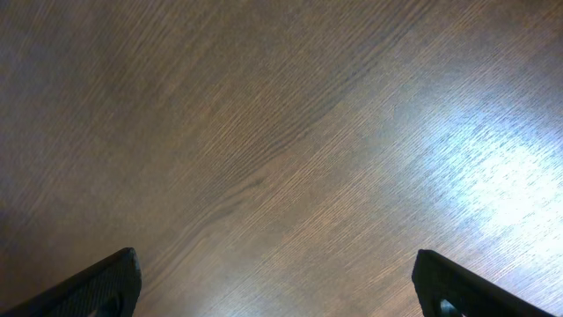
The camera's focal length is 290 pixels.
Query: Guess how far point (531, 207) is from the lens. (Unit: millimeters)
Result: 306 mm
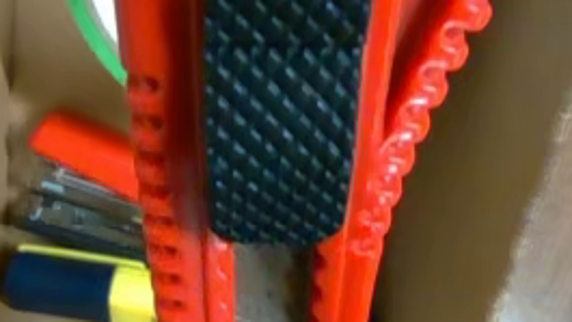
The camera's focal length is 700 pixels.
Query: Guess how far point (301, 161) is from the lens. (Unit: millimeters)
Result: 64 mm
